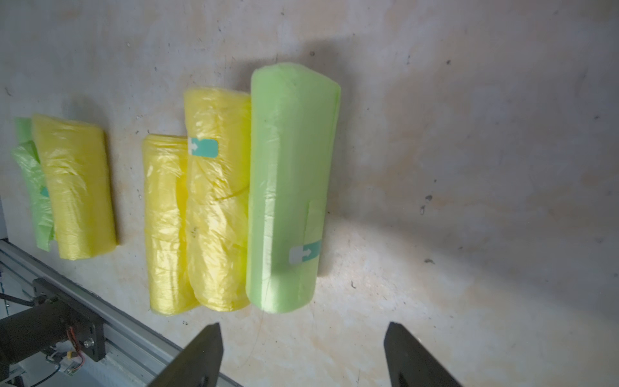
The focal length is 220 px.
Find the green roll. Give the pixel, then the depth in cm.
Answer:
[288, 188], 11.3 cm

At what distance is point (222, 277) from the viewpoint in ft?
0.48

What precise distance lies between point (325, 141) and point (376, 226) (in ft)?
0.21

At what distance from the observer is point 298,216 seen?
117 millimetres

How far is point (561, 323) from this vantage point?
4.41 inches

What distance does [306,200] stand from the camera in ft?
0.39

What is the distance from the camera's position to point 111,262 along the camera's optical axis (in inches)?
11.32

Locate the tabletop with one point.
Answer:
(468,166)

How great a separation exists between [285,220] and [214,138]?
61 mm

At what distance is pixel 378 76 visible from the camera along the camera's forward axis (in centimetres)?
12.8

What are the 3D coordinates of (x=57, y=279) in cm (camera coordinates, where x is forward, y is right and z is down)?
(35.8, -41.2, 11.3)

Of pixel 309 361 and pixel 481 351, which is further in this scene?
pixel 309 361

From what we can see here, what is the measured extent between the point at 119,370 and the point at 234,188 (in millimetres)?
369

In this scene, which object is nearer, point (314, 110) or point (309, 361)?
point (314, 110)

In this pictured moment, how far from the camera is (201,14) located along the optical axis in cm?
17.2

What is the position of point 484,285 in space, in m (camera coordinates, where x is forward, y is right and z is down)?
(0.123, 0.102, 0.042)

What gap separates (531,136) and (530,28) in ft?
0.15

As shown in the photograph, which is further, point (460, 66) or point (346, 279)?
point (346, 279)

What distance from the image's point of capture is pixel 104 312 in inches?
12.08
